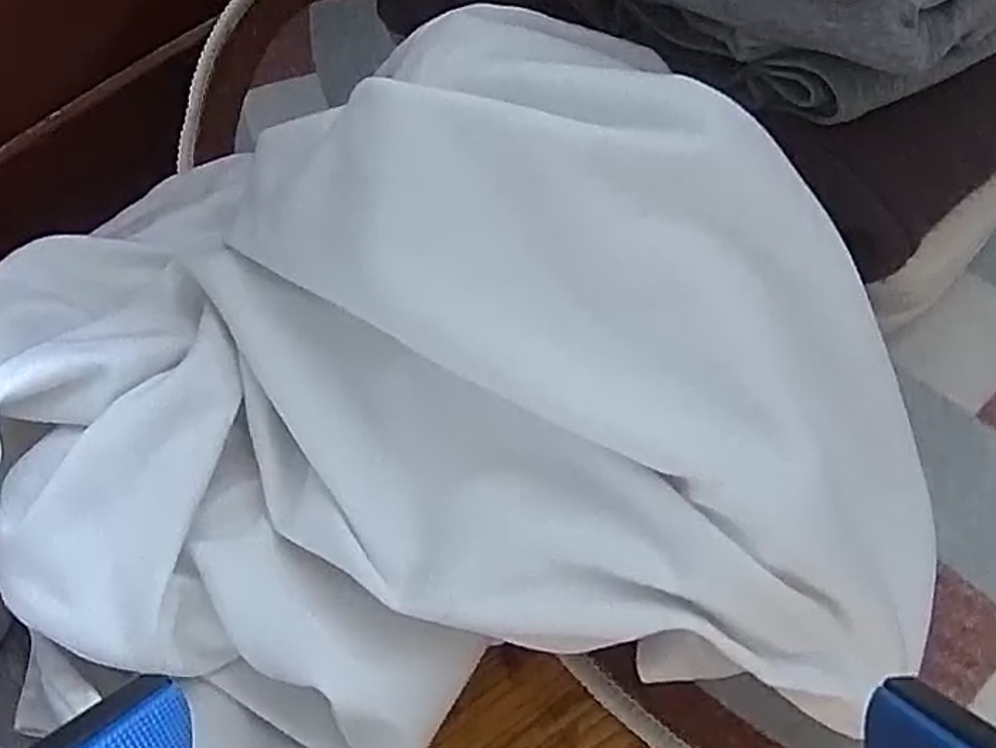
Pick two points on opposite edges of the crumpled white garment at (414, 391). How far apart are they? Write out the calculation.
Physical size ≈ 18.1 cm
Edge pixels: (371, 77), (456, 698)
Apparent size = √((456 - 371)² + (698 - 77)²) = 627 px
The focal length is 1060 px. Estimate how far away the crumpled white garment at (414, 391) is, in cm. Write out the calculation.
Depth = focal length · physical size / apparent size = 1060 · 18.1 / 627 = 30.6 cm
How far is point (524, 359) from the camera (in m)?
0.274
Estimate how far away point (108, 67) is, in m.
0.466
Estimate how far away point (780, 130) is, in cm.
33.7
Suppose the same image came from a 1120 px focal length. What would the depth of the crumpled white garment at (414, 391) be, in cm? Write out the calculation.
Depth = focal length · physical size / apparent size = 1120 · 18.1 / 627 = 32.3 cm
